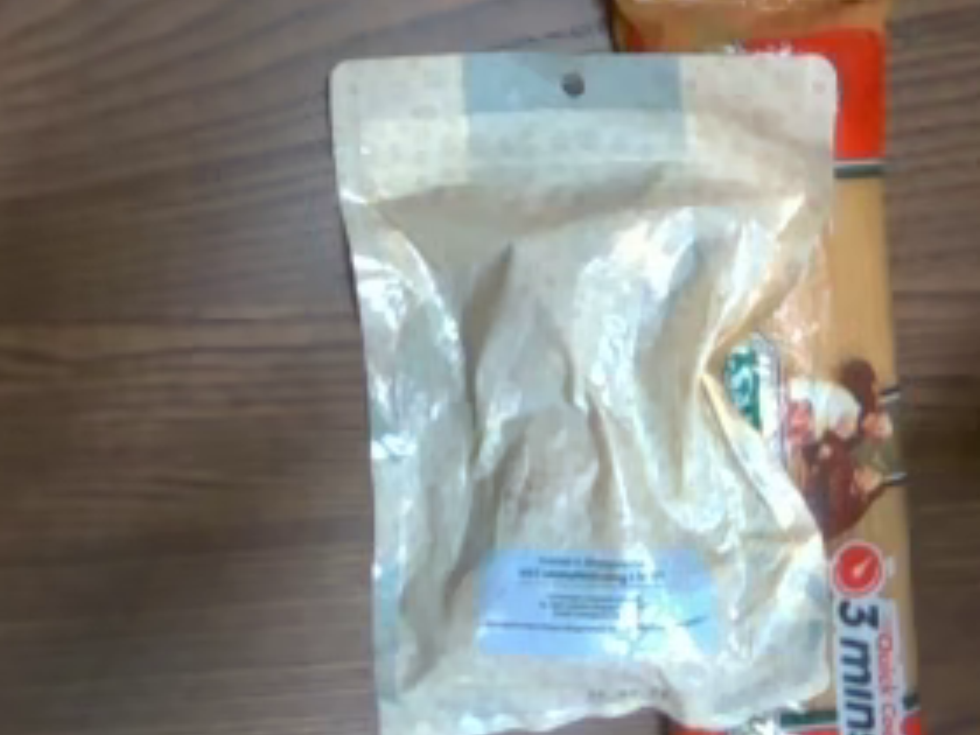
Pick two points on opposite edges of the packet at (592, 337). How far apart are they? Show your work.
True span: about 22.0 cm
Endpoints: (581, 57), (609, 715)
Apparent span = sqrt((609 - 581)^2 + (715 - 57)^2) = 659 px
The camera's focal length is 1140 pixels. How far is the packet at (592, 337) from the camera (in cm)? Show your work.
Depth = focal length * true span / apparent span = 1140 * 22.0 / 659 = 38.1 cm
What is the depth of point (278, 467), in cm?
38.4
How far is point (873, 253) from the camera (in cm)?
37.7
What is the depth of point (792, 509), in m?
0.36
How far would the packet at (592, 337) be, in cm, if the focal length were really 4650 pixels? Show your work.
Depth = focal length * true span / apparent span = 4650 * 22.0 / 659 = 155.2 cm
